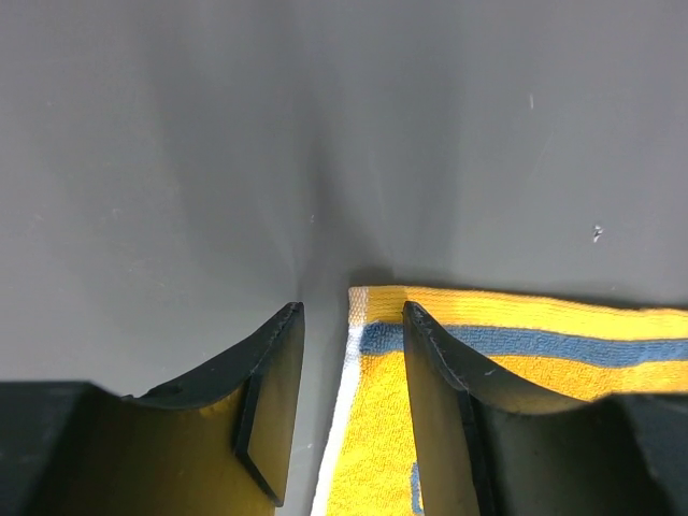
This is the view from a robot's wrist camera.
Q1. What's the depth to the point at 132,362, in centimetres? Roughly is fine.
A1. I'd estimate 16 centimetres.

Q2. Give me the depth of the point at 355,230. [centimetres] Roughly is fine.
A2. The depth is 14 centimetres.

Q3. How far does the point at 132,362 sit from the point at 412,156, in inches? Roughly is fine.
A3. About 5 inches apart.

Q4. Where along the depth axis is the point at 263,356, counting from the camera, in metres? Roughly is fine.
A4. Close to 0.09 metres.

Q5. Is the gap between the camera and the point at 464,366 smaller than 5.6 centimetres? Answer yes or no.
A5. no

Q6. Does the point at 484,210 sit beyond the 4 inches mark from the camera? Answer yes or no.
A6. yes

